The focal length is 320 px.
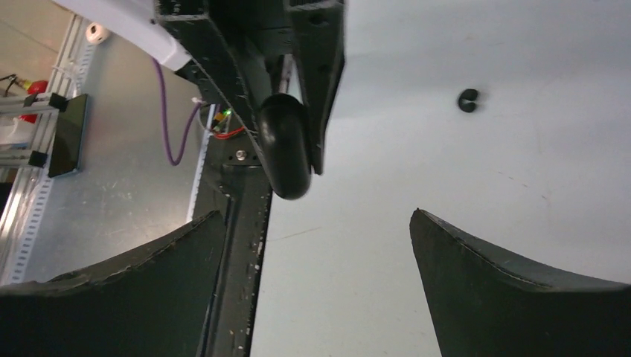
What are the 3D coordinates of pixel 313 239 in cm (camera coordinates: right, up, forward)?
(-0.6, -7.2, 39.0)

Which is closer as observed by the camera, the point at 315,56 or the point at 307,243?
the point at 315,56

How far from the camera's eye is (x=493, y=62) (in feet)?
1.213

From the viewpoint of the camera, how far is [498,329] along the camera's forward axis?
3.03 inches

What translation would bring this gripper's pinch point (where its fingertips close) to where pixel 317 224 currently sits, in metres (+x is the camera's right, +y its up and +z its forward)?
(-0.001, -0.038, 0.244)

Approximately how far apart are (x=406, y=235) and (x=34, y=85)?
183.8 cm

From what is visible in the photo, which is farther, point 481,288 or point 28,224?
point 28,224

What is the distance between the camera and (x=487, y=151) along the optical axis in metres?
0.347

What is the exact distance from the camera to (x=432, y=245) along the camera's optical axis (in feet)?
0.396

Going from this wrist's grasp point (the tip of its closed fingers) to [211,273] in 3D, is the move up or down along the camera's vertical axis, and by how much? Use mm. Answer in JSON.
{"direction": "down", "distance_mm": 21}

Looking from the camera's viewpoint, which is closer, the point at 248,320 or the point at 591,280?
the point at 591,280

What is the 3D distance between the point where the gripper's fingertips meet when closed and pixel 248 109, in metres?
0.068

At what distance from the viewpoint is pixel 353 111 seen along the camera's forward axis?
0.416 m

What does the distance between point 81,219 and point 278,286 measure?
388 mm

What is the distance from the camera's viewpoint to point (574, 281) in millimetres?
68

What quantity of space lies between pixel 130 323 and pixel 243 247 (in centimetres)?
35.2

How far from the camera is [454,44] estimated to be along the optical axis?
1.288ft

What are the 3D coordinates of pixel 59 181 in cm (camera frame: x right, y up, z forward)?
(-47.8, -0.2, 58.5)

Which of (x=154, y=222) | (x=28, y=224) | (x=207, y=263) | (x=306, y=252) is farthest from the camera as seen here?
(x=28, y=224)

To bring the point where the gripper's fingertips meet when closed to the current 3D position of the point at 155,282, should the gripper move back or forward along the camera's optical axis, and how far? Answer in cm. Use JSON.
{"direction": "back", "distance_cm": 6.4}

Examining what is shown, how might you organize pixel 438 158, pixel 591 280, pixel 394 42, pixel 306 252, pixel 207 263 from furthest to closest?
pixel 394 42 > pixel 306 252 > pixel 438 158 > pixel 207 263 > pixel 591 280

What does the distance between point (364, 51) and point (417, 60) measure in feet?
0.241

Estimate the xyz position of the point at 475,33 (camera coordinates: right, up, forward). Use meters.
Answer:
(0.191, 0.178, 0.386)

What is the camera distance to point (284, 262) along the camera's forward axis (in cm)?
39.6

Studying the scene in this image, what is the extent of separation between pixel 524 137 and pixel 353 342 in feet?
0.938

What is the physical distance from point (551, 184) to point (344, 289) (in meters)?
0.241

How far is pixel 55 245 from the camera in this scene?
1.786 feet
